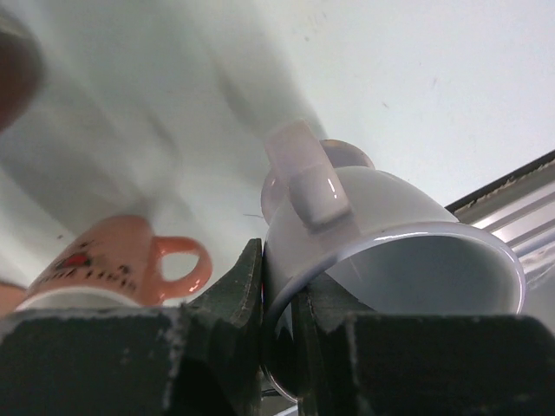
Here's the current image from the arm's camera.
Along the viewing direction, how far away is the spot at (x=307, y=79) in cm? Round it.

Approximately 21 centimetres.

How far from the camera would you say the spot at (x=508, y=202) is in cm? Round it.

Approximately 28 centimetres.

Compute the depth of the spot at (x=490, y=204) in camera coordinates. Use cm. Round it.

Approximately 28 centimetres.

I need to know which of the spot at (x=83, y=226) and the spot at (x=147, y=28) is farther from the camera.

The spot at (x=83, y=226).

What distance is the spot at (x=449, y=21) from the camera at in cm? Round it.

Approximately 21 centimetres.

Less than 4 centimetres from the camera: is that where the spot at (x=376, y=217) is? Reply YES or NO.

NO.

How distant is the spot at (x=449, y=21) from the spot at (x=508, y=202) in cm? Round it.

Approximately 16 centimetres.

